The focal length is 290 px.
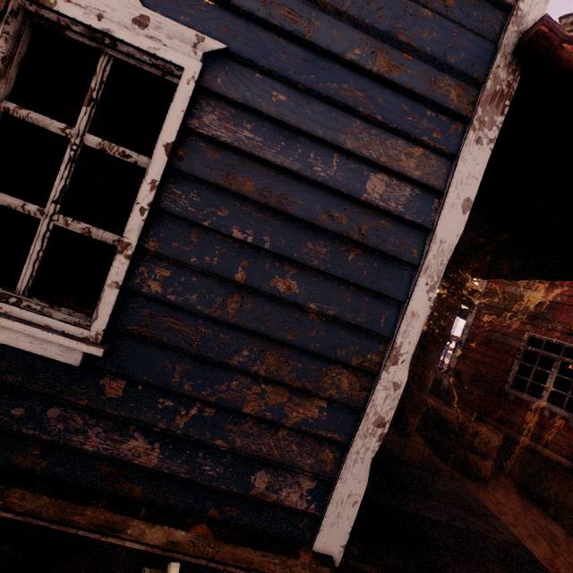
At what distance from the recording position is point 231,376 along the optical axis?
59.9 inches

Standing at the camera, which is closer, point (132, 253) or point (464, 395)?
point (132, 253)

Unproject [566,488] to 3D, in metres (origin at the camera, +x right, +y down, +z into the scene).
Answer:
(5.77, 4.16, 5.91)

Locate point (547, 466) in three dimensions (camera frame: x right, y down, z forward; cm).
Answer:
(564, 390, 620)

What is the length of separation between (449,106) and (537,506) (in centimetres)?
791

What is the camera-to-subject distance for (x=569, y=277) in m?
2.85

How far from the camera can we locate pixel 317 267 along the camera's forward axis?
60.1 inches

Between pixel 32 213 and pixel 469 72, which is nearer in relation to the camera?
pixel 32 213

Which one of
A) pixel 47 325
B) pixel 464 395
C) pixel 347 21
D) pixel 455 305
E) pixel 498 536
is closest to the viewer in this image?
pixel 47 325

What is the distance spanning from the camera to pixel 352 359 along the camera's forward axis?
1573mm

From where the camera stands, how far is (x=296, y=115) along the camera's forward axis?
4.87ft

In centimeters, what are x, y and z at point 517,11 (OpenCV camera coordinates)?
(126, -150, 156)

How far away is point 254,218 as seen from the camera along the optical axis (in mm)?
1491

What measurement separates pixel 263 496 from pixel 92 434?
948 mm

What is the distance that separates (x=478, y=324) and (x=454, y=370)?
1420 mm

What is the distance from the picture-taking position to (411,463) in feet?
10.3

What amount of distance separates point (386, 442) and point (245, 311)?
118 inches

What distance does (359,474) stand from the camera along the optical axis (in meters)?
1.59

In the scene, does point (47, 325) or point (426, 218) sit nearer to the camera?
point (47, 325)

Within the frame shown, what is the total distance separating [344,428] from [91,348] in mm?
1352

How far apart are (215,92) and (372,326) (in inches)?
57.3

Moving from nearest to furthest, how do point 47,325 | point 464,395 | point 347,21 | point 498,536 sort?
point 47,325 → point 347,21 → point 498,536 → point 464,395

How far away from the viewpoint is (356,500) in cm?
159
